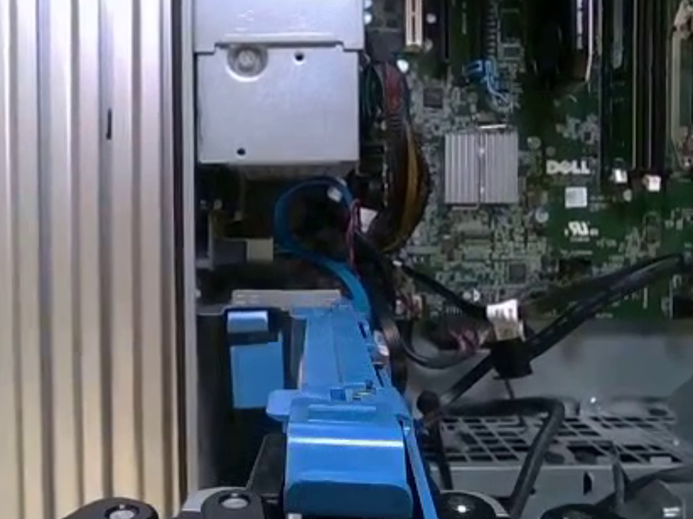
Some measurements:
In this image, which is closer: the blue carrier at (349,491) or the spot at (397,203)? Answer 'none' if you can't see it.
the blue carrier at (349,491)
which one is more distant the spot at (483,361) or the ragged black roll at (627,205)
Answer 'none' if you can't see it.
none
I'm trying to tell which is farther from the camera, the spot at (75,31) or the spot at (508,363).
the spot at (75,31)
